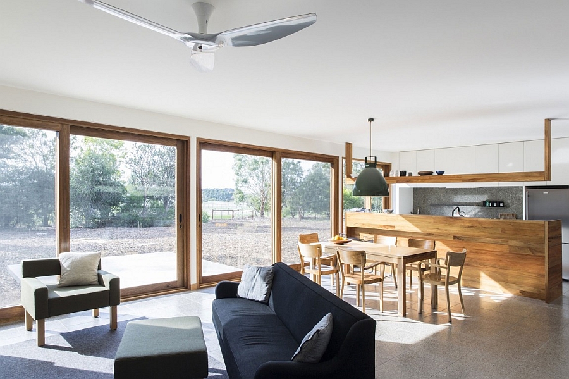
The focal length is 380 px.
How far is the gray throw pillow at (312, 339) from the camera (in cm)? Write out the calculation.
Edges: (331, 312), (301, 362)
Real size ≈ 31.5 cm
Apparent size = √((331 − 301)² + (362 − 312)²) = 58 px
Depth = focal length × real size ÷ apparent size = 380 × 31.5 ÷ 58 = 206.4 cm
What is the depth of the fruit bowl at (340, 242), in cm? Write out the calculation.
Edges: (330, 240), (351, 240)
Real size ≈ 32.3 cm
Apparent size = 351 − 330 = 21 px
Depth = focal length × real size ÷ apparent size = 380 × 32.3 ÷ 21 = 584.5 cm
